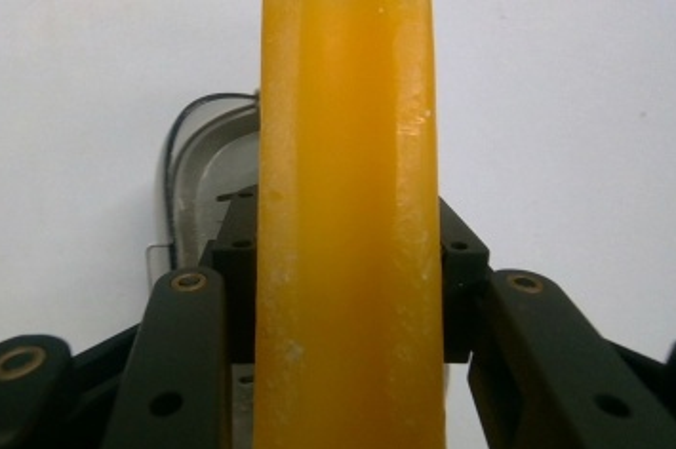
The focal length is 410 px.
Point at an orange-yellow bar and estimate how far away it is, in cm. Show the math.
Location: (349, 368)
Edge pixels: (259, 228), (438, 228)
Span in the image = 438 - 259 = 179 px
Real span ≈ 3.3 cm
Depth = focal length · real span / span in the image = 410 · 3.3 / 179 = 7.6 cm
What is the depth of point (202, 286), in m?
0.08
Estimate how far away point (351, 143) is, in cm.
7.4
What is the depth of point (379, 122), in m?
0.07
